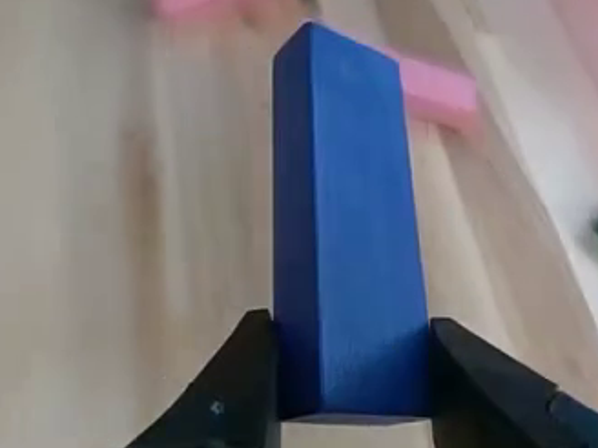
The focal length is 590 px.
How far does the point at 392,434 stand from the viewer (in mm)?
203

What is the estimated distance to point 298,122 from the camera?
0.110 metres

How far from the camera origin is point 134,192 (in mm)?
234

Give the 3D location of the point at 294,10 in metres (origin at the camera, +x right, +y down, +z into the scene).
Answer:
(-0.002, -0.111, 0.311)

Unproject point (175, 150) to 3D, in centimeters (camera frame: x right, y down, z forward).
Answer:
(-5.1, -3.0, 24.9)

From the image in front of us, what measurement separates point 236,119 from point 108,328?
108mm

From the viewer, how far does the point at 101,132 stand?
0.247m

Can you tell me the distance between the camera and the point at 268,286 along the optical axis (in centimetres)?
22.4

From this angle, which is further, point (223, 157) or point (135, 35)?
point (135, 35)

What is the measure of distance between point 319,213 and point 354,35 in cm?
23.3

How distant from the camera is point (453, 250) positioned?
250mm

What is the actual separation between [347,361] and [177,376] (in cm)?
12.4

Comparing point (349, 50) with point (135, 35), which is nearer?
point (349, 50)

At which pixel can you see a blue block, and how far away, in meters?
(349,203), 0.103 meters

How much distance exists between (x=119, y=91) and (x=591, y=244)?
0.726 ft

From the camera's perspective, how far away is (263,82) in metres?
0.279

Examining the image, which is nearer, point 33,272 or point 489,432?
point 489,432

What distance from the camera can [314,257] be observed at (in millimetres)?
96
